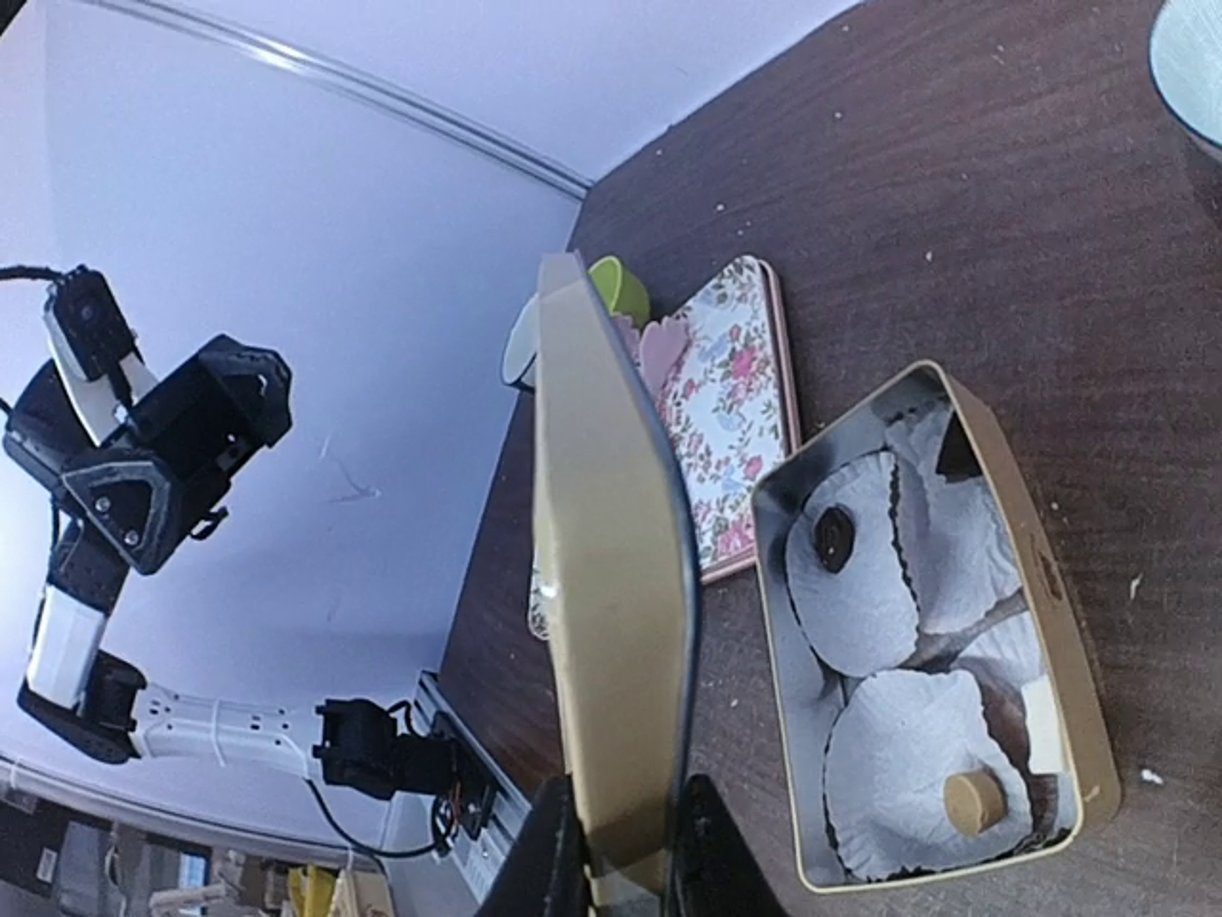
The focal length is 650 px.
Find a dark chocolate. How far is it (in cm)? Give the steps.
Position in the image: (835, 539)
Edges: (834, 509), (834, 572)
Size in the image = 572 - 509 = 63 px
Actual size ≈ 3.1 cm
Distance from the camera = focal length * actual size / size in the image = 650 * 3.1 / 63 = 32.0 cm
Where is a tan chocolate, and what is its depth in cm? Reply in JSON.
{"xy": [970, 799], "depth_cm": 18.8}
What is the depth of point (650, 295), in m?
0.59
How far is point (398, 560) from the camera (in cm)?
79.1
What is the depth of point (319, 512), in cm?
74.3
